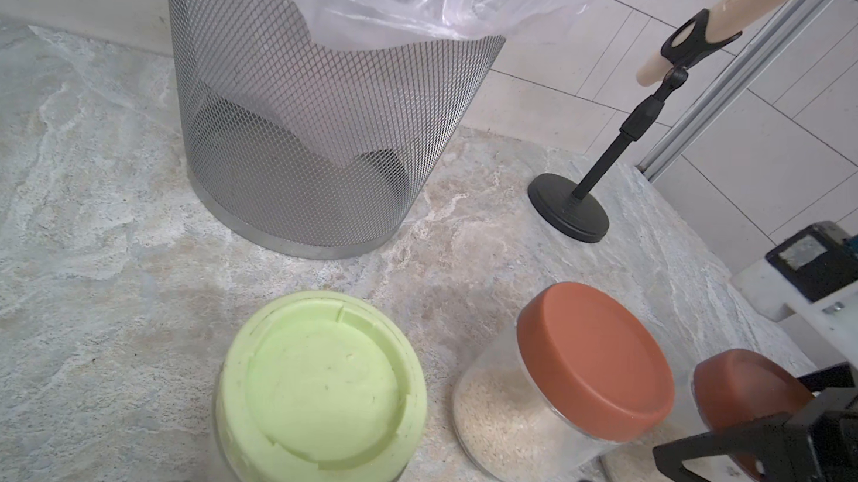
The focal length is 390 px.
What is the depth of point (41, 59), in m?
0.366
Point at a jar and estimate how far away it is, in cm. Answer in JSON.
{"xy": [568, 385], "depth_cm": 19.5}
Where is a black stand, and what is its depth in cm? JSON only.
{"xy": [564, 202], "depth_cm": 50.3}
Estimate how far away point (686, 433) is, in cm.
25.2
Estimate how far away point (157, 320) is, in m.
0.249
